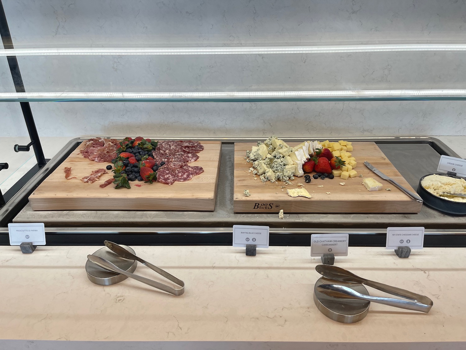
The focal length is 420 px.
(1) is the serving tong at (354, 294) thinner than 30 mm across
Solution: no
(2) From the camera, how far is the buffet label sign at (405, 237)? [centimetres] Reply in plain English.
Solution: The buffet label sign at (405, 237) lies at roughly 93.8 cm from the camera.
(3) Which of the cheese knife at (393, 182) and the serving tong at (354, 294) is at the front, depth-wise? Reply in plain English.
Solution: Depth-wise, of the cheese knife at (393, 182) and the serving tong at (354, 294), the nearer is the serving tong.
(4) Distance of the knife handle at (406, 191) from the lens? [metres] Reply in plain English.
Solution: The knife handle at (406, 191) is at a depth of 0.994 m.
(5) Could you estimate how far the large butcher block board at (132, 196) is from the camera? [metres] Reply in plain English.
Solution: The large butcher block board at (132, 196) is at a depth of 0.999 m.
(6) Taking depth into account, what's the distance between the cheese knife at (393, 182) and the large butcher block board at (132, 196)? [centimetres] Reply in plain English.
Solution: The Euclidean distance from the cheese knife at (393, 182) to the large butcher block board at (132, 196) measures 63.6 cm.
